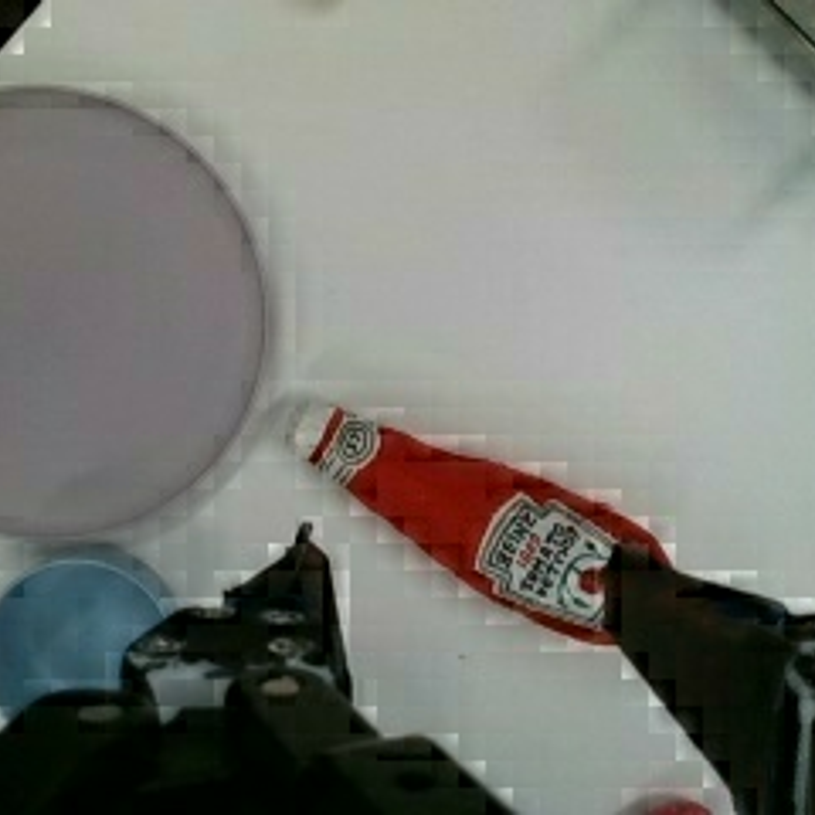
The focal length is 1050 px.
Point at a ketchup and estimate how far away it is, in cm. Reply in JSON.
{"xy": [528, 538], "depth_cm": 55.4}
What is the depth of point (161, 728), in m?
0.108
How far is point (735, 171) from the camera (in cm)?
62.5
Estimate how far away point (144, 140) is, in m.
0.605
